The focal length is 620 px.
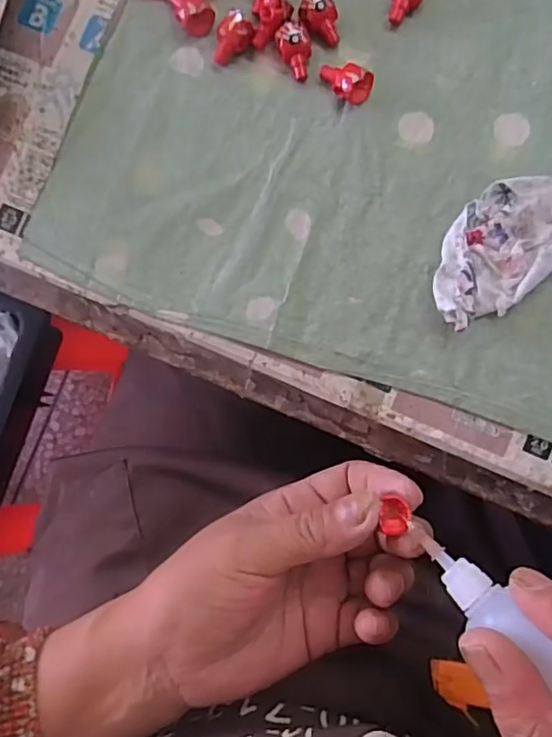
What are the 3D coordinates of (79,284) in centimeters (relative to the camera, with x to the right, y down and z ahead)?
(-9.8, -4.2, 31.5)

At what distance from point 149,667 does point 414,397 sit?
0.556 ft

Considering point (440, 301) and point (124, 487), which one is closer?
point (440, 301)

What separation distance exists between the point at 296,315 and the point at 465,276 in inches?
3.23

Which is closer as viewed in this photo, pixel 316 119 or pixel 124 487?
pixel 316 119

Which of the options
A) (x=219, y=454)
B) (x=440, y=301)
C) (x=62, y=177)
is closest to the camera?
(x=440, y=301)

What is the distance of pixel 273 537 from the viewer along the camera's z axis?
0.869 ft

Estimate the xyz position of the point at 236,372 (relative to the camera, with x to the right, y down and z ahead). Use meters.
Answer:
(-0.021, 0.002, 0.324)

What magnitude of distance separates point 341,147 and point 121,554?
278 mm

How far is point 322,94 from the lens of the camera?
312mm

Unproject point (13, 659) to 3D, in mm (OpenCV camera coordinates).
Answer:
(-118, 131, 282)

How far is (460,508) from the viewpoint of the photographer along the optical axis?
16.62 inches

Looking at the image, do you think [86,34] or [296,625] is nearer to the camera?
[296,625]

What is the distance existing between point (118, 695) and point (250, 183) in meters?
0.244

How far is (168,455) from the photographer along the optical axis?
1.359ft

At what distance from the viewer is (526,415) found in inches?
11.47

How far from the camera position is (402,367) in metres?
0.299

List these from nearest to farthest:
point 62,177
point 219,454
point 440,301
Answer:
1. point 440,301
2. point 62,177
3. point 219,454

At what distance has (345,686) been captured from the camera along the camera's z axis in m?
0.312

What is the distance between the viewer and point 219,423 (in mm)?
420

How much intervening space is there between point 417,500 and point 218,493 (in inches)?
6.73

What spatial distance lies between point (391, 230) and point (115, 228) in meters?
0.138

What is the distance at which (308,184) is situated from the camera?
308 millimetres
